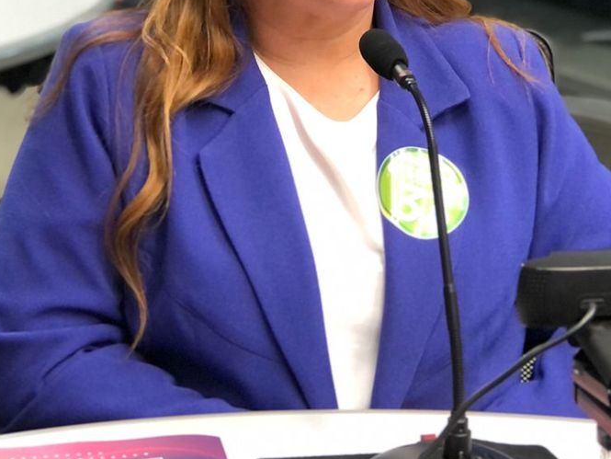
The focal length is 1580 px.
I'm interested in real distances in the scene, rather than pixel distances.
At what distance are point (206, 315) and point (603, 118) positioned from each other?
1.47 metres

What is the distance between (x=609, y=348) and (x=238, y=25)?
0.83 m

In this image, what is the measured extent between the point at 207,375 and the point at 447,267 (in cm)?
45

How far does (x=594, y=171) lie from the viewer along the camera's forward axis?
163cm

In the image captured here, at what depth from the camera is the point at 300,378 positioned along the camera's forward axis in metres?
1.47

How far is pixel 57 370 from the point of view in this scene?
4.71ft

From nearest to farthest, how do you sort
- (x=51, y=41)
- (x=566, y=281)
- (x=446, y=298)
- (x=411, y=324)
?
(x=566, y=281) → (x=446, y=298) → (x=411, y=324) → (x=51, y=41)

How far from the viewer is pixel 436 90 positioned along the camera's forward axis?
5.10ft

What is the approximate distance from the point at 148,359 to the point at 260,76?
29 centimetres

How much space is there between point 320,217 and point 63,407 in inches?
12.1

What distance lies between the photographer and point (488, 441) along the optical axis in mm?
1212

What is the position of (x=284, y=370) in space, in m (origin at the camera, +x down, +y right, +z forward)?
(0.13, -0.02, 1.48)

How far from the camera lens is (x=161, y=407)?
1406 mm

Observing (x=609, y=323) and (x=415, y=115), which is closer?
(x=609, y=323)

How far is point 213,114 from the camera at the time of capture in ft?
5.00

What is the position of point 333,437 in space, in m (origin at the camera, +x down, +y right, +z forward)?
(0.16, 0.02, 1.22)

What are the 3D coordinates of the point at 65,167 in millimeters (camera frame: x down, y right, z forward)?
(-57, -223, 1475)

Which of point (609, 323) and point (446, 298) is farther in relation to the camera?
point (446, 298)

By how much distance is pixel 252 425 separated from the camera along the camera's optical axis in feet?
4.08

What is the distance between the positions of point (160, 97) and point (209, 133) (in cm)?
6

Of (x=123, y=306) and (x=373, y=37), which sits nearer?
(x=373, y=37)

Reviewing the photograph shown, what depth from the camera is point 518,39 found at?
1.67 metres

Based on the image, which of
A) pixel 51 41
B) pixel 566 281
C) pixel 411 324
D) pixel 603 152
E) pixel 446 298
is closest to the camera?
pixel 566 281
